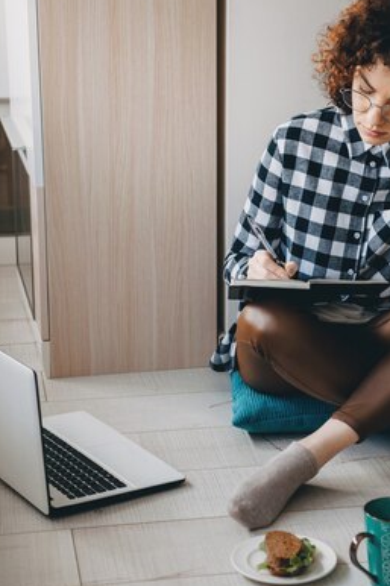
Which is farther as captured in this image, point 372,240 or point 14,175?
point 14,175

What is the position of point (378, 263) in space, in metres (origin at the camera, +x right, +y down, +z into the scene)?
(0.42, -0.07, 2.67)

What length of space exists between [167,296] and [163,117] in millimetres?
466

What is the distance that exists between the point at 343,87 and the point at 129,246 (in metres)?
0.74

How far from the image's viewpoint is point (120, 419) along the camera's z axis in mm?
2807

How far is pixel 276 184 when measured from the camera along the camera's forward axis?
273 cm

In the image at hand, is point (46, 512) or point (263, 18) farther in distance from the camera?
point (263, 18)

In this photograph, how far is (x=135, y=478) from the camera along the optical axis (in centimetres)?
246

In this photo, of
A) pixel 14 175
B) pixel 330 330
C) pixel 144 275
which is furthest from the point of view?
pixel 14 175

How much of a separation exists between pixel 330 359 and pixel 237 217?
651 millimetres

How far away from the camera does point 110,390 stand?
300 cm

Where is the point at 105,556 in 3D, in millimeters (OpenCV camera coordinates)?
(-164, 482, 2184)

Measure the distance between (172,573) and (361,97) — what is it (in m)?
1.06

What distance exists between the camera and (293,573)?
81.7 inches

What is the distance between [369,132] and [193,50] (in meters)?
0.64

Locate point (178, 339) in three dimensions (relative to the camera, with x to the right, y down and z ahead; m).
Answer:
(-0.04, 0.12, 3.14)

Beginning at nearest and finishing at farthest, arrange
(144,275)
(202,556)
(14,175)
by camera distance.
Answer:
(202,556) < (144,275) < (14,175)

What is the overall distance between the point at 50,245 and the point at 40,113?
0.33 m

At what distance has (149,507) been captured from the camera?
237 cm

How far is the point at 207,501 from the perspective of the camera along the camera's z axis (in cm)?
239

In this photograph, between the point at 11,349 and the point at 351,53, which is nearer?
the point at 351,53

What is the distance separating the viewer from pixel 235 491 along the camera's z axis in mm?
2309

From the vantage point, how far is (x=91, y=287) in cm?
305
